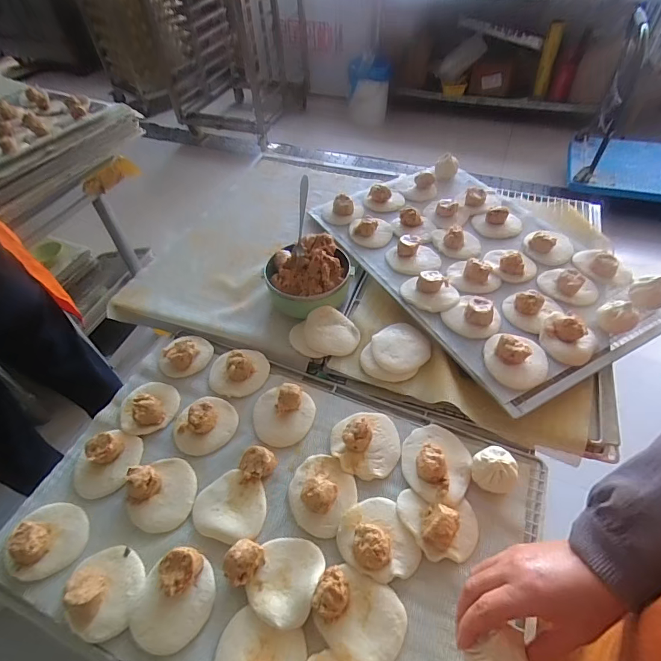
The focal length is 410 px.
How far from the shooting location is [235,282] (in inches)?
30.11

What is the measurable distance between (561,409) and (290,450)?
38.0 centimetres

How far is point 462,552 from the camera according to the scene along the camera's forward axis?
46.1 cm

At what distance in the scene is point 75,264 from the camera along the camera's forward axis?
1.805 m

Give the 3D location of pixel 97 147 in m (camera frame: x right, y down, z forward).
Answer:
(-0.693, -0.545, 1.205)

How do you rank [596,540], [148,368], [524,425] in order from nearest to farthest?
1. [596,540]
2. [524,425]
3. [148,368]

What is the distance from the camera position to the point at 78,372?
104.0 centimetres

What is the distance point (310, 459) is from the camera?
1.768 ft

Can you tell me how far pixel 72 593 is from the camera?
423 millimetres

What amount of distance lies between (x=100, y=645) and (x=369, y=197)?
86.0 centimetres

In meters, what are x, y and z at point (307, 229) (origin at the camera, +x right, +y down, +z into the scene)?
(-0.051, -0.221, 0.890)

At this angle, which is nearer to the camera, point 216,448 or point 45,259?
point 216,448

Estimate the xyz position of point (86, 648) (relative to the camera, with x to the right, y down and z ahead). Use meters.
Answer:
(-0.258, 0.336, 0.428)

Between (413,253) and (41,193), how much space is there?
3.335 ft

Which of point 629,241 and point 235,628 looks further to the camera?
point 629,241

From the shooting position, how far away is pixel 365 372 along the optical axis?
2.032 ft

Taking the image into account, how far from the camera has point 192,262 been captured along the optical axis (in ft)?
2.676

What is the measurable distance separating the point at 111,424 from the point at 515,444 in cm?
57.2

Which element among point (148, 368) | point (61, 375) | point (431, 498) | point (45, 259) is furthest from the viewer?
point (45, 259)

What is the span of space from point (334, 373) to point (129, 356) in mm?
1163

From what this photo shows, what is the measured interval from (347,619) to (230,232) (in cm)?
72.1

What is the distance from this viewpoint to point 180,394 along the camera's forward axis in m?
0.615

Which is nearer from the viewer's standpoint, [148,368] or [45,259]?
[148,368]
